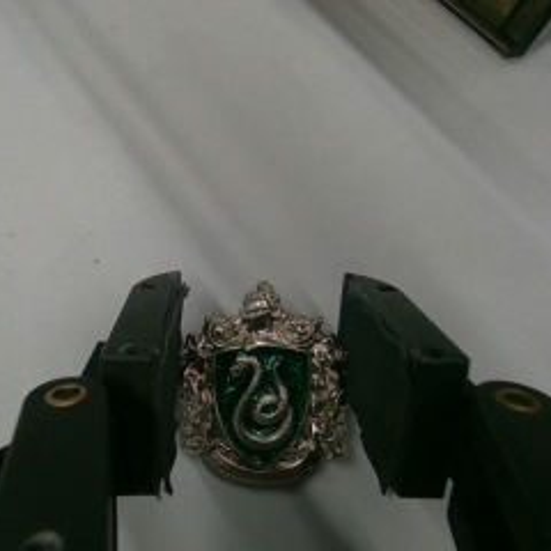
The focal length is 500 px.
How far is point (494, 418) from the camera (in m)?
0.061
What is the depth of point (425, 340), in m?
0.071
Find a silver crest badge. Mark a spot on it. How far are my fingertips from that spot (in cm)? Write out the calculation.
Where the fingertips would meet: at (249, 313), depth ≈ 11.2 cm
Silver crest badge: at (262, 359), depth ≈ 8.5 cm
Forward = object depth − fingertip depth = 8.5 − 11.2 = -2.7 cm
Right of the fingertips ≈ 0.0 cm
Down from the fingertips ≈ 0.6 cm
Straight-line distance = √(forward² + right² + down²) = √((-2.7)² + 0.0² + 0.6²) = 2.8 cm
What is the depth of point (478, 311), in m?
0.113
